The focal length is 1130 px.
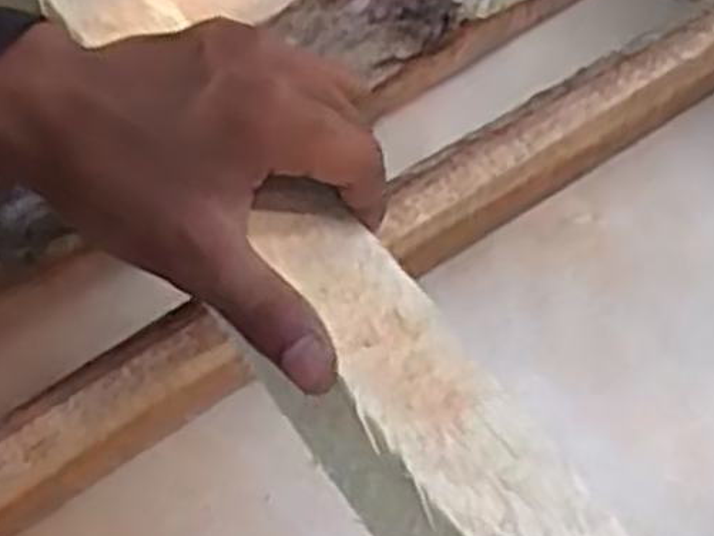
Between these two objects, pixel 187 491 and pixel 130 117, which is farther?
pixel 187 491

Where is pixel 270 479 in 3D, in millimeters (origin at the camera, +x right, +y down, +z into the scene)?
(-36, 87, 463)

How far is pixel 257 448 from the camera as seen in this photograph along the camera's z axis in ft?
1.54

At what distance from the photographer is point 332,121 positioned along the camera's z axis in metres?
0.37

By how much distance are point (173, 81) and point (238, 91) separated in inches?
0.90

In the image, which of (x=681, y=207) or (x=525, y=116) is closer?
(x=525, y=116)

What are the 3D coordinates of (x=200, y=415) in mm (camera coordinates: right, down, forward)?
(-67, 63, 477)

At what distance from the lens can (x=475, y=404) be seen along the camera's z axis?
0.36 metres

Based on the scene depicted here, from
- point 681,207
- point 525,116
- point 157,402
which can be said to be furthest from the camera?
point 681,207

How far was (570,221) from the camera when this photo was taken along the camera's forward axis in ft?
1.75

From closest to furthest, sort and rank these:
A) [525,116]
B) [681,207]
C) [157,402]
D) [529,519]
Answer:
[529,519] → [157,402] → [525,116] → [681,207]

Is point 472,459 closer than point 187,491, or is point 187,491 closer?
point 472,459

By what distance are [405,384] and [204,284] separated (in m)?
0.07

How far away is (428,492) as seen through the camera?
1.084 ft

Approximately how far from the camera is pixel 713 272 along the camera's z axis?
20.31 inches

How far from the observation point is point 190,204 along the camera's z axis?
0.35 m

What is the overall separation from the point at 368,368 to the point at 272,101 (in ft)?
0.29

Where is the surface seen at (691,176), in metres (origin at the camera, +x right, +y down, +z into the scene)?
(0.156, -0.043, 0.551)

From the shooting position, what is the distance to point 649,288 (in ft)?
1.67

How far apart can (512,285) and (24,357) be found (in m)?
0.22

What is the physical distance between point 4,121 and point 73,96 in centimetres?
2.4

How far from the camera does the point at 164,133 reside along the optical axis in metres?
0.35

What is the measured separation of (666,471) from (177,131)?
0.25 meters
